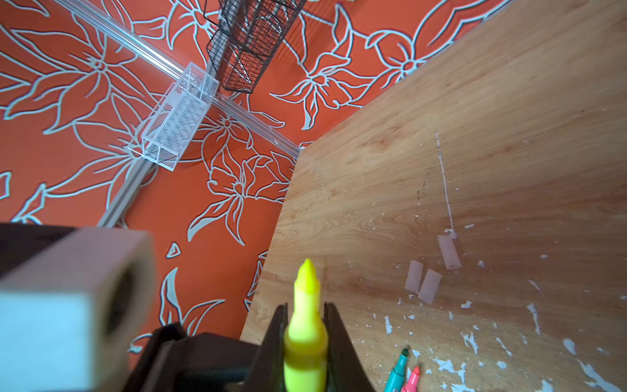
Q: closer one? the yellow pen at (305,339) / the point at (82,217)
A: the yellow pen at (305,339)
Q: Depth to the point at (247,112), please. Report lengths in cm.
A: 81.4 centimeters
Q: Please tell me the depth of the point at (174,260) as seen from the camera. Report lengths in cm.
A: 62.3 centimeters
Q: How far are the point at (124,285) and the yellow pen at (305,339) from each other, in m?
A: 0.059 meters
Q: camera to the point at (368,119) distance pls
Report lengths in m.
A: 0.562 meters
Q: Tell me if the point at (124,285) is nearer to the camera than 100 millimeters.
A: yes
